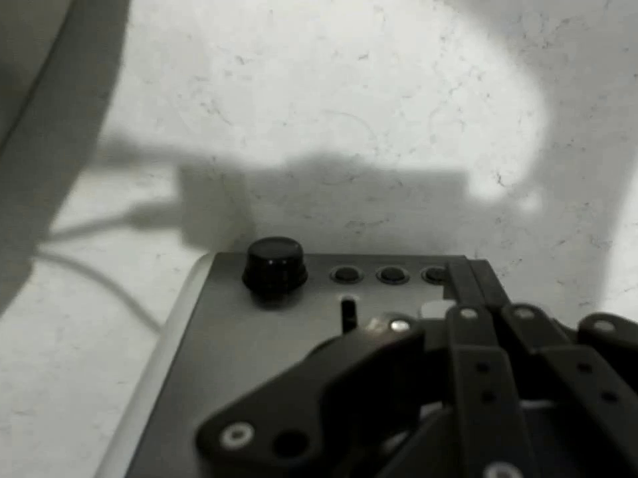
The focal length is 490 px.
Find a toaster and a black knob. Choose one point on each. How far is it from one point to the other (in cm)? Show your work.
Toaster: at (233, 344), depth: about 18.7 cm
Black knob: at (273, 265), depth: about 21.2 cm
Gap across the image: about 3.1 cm
Depth gap = 21.2 - 18.7 = 2.5 cm
Distance = sqrt(gap across the image^2 + depth gap^2) = sqrt(3.1^2 + 2.5^2) = 4.0 cm
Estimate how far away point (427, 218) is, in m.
0.276
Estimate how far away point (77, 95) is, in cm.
22.7
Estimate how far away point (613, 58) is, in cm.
24.5
